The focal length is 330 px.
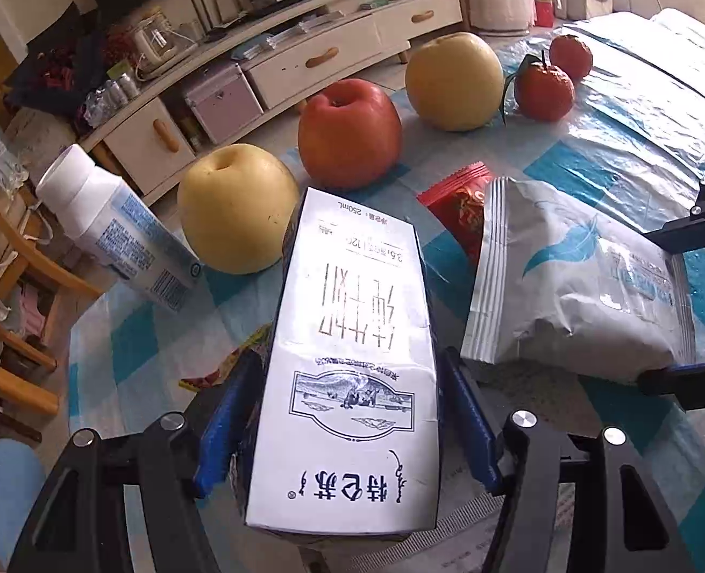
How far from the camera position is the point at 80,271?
1136 mm

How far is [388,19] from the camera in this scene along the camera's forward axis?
102.6 centimetres

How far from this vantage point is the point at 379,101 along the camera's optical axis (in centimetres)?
18.9

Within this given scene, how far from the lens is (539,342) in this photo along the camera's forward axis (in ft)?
0.321

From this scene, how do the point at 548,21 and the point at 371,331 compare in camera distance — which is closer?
the point at 371,331

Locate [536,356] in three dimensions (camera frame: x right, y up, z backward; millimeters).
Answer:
(64, -25, -101)

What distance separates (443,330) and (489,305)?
0.056 m

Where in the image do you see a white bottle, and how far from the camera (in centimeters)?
(114, 223), 15.6 centimeters

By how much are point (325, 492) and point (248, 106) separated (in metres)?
1.201

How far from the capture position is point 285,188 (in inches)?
7.28

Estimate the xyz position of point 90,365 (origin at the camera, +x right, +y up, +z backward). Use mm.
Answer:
(-232, -73, -220)

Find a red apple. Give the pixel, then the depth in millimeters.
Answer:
[349, 131], 186 millimeters

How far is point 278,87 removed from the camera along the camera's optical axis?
40.26 inches

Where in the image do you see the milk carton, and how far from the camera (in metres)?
(351,344), 0.101 metres

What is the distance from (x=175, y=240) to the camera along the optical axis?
0.670 feet

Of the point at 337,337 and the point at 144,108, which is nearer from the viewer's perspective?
the point at 337,337

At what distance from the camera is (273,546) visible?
123 millimetres

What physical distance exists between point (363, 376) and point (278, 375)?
25 mm

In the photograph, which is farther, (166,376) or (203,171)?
(166,376)

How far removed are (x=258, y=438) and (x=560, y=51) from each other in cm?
39.7
